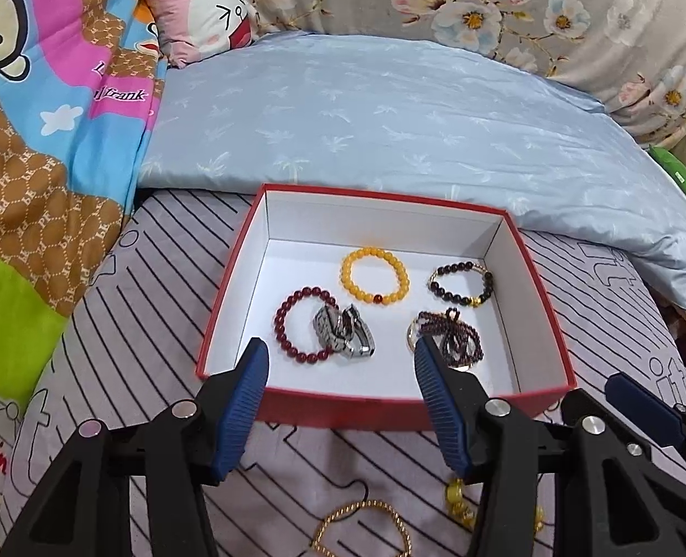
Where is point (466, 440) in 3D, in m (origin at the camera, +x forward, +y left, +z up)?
(0.071, -0.029, -0.039)

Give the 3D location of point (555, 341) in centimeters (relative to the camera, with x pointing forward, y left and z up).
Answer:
(20.0, -14.6, -4.6)

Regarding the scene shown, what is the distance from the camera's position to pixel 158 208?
33.8 centimetres

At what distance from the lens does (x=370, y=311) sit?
0.912 ft

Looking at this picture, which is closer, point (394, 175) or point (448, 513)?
point (448, 513)

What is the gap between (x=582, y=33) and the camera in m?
0.665

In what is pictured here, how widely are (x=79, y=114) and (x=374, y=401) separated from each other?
18.00 inches

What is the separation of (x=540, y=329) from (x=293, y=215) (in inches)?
9.02

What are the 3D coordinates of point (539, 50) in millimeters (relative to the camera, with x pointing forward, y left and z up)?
(778, -644, 720)

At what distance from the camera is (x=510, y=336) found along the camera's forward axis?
26.4 centimetres

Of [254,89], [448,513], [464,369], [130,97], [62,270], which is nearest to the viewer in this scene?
[448,513]

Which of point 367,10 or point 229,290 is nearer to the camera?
point 229,290

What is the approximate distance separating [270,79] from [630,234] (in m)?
0.666

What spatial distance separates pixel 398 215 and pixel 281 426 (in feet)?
0.656

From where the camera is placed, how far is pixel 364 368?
0.802ft

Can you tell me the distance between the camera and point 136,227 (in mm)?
317

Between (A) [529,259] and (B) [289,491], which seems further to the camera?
(A) [529,259]

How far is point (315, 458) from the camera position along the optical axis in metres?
0.197

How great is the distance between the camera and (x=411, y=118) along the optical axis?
0.481 metres

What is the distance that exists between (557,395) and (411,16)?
3.440ft

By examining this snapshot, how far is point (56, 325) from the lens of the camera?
245mm

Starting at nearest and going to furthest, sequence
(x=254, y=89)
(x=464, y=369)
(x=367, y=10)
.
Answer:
(x=464, y=369), (x=254, y=89), (x=367, y=10)

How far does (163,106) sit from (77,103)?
167mm
